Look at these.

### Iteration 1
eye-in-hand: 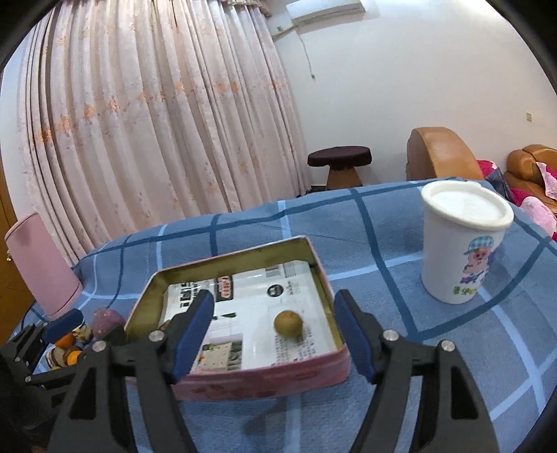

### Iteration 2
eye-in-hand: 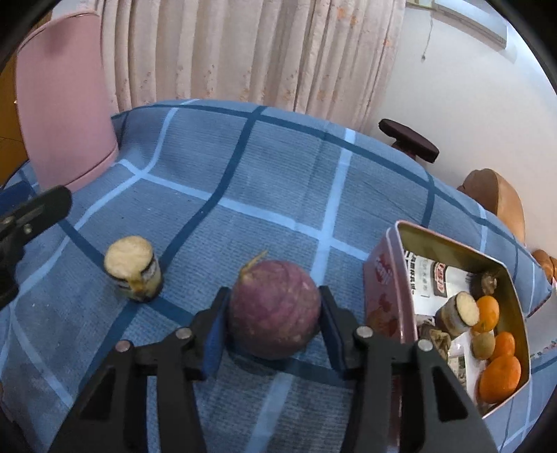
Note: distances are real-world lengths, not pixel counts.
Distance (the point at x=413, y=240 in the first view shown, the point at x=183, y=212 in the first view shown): 1302 millimetres
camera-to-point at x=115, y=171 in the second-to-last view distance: 861 millimetres

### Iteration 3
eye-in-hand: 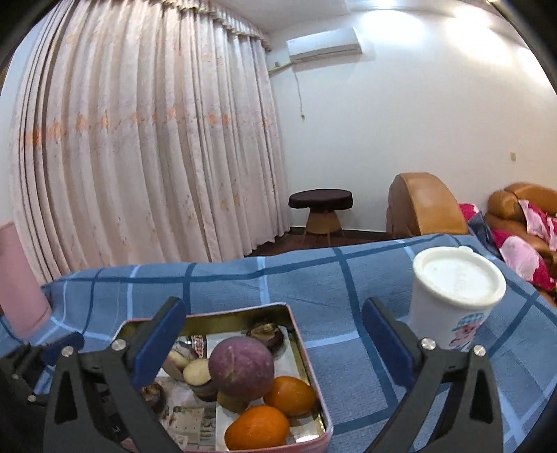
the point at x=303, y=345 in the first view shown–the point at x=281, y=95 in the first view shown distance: 2335 millimetres
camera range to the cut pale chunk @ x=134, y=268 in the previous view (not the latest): 101 millimetres
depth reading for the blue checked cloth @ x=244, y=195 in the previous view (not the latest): 191 millimetres
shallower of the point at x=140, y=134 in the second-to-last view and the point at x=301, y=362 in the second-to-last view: the point at x=301, y=362 in the second-to-last view
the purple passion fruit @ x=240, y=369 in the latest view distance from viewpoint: 115 millimetres
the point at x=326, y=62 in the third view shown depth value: 1709 millimetres
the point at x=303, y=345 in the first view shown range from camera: 165 millimetres
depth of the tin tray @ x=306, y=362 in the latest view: 143 millimetres
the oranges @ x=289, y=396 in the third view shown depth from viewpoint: 125 millimetres
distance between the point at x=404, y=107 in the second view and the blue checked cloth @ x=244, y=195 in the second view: 2423 millimetres
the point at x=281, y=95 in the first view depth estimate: 1872 millimetres
